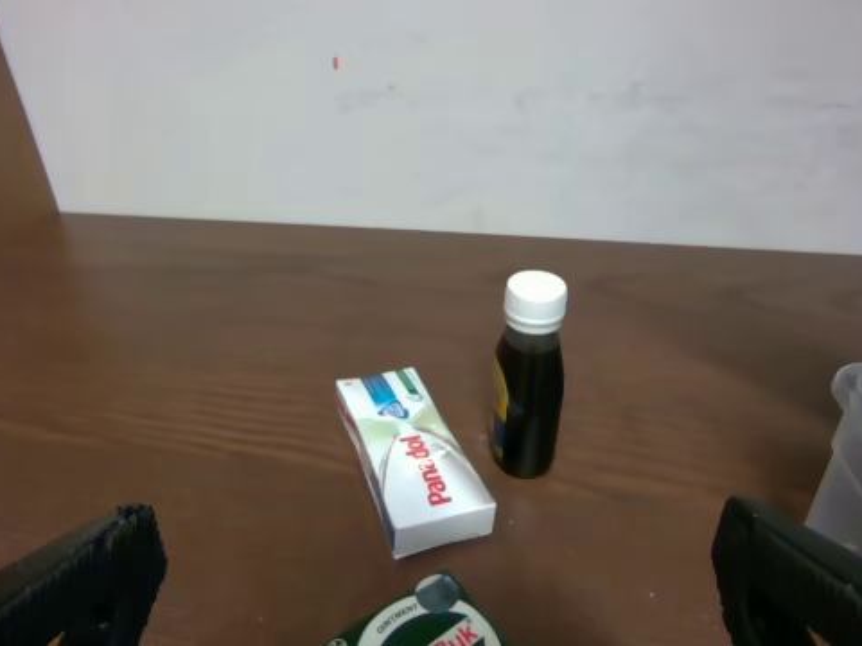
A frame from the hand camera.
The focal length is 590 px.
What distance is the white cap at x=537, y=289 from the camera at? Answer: It's about 0.277 metres away.
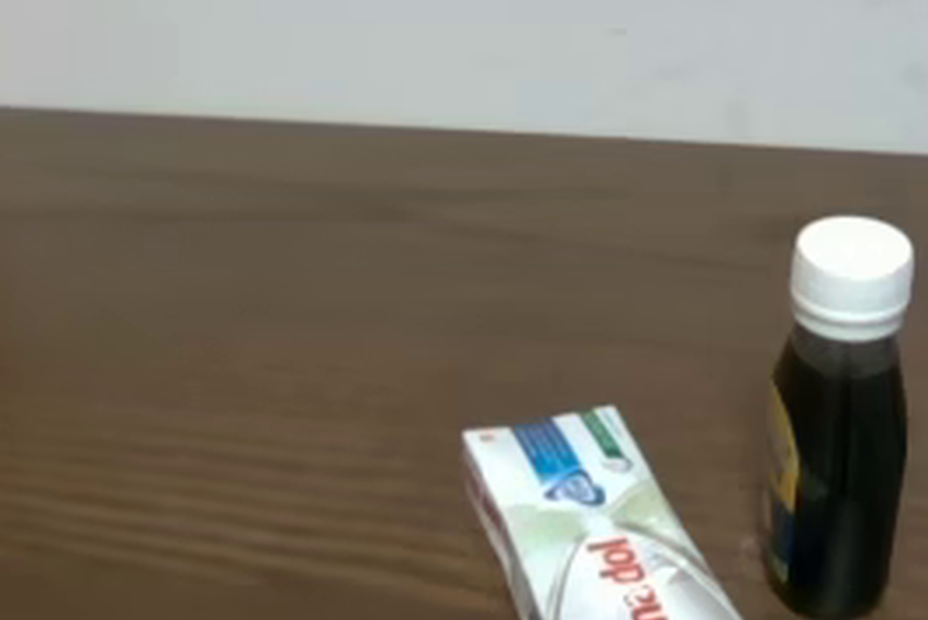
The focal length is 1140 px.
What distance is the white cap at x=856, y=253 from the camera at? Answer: It's about 0.276 metres away.
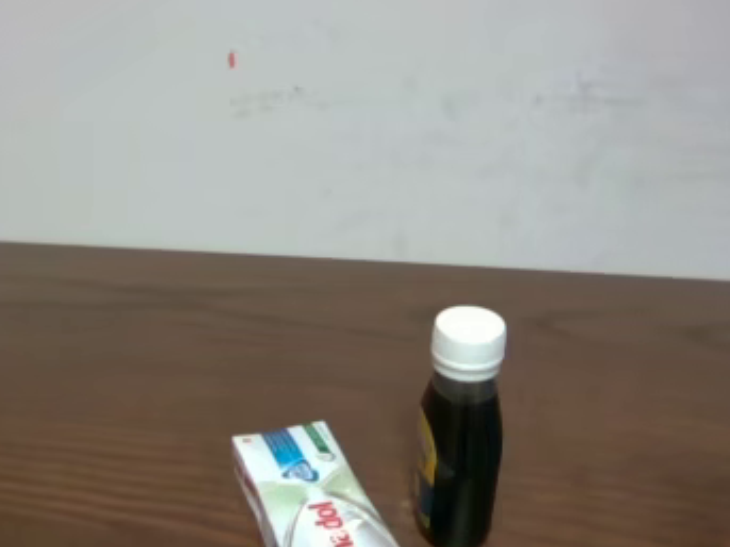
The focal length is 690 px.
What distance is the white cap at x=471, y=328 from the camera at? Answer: It's about 0.276 metres away.
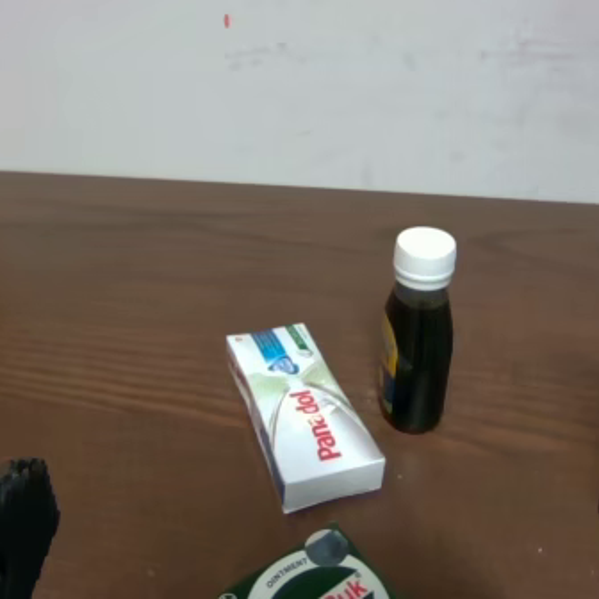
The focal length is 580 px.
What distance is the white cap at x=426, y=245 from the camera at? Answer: It's about 0.277 metres away.
